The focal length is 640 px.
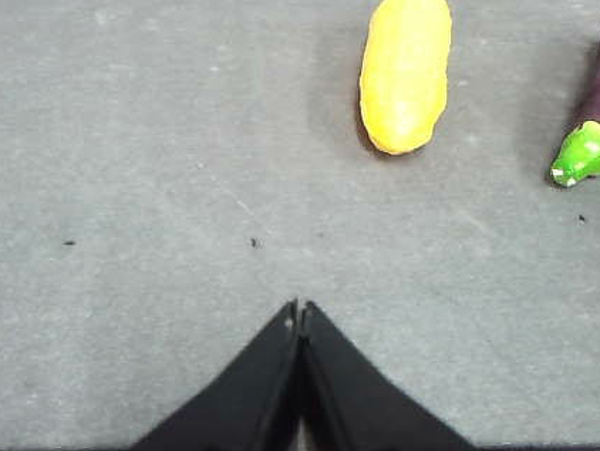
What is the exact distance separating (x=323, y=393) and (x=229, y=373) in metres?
0.015

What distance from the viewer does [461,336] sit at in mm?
235

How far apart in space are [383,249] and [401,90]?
0.261 ft

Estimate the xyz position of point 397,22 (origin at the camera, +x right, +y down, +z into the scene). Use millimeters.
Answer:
(50, -104, 325)

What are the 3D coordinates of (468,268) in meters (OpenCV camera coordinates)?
(0.067, 0.017, 0.259)

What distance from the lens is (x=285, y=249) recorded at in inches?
10.22

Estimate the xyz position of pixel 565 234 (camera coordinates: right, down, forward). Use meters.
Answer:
(0.114, 0.004, 0.278)

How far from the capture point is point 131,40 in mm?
368

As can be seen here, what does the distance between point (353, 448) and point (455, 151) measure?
25.4 centimetres

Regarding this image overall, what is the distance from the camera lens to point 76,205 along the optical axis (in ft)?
0.884

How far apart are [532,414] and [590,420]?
0.019 m

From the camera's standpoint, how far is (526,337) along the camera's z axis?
23.7 centimetres

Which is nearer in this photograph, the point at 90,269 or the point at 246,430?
the point at 246,430

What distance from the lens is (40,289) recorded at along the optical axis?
0.237 m

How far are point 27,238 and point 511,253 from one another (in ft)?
0.636

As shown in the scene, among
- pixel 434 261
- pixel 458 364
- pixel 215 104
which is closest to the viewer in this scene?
pixel 458 364

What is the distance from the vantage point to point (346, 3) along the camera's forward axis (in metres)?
0.423

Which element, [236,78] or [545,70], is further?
[545,70]

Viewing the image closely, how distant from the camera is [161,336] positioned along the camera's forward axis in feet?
0.743

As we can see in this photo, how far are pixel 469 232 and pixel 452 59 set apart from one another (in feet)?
0.484

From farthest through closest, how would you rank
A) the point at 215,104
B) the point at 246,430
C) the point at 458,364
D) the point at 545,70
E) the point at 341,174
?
1. the point at 545,70
2. the point at 215,104
3. the point at 341,174
4. the point at 458,364
5. the point at 246,430

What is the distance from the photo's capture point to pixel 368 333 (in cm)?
23.3
